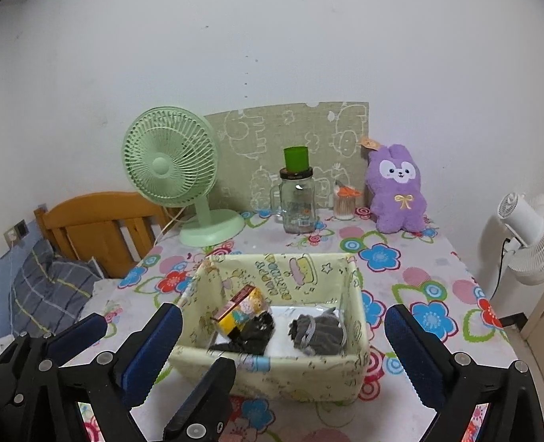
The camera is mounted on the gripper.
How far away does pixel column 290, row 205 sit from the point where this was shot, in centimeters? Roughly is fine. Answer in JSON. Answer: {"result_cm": 51}
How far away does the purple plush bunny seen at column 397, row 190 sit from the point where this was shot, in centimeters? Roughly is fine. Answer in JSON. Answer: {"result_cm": 48}
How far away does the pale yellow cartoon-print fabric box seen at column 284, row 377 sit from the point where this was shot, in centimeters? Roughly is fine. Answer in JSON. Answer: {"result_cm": 18}
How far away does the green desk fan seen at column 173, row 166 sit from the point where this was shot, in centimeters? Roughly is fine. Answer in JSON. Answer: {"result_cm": 42}
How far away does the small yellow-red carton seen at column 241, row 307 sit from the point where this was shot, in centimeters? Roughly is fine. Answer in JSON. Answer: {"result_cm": 28}
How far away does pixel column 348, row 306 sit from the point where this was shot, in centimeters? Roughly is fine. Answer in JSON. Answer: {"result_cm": 24}
